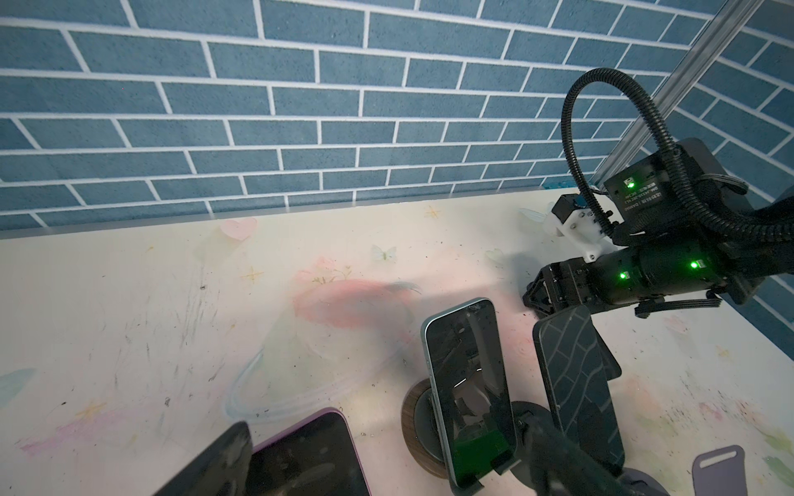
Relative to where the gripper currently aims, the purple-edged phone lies 47 mm to the left and 85 mm down.
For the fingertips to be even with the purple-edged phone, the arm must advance 43 mm.
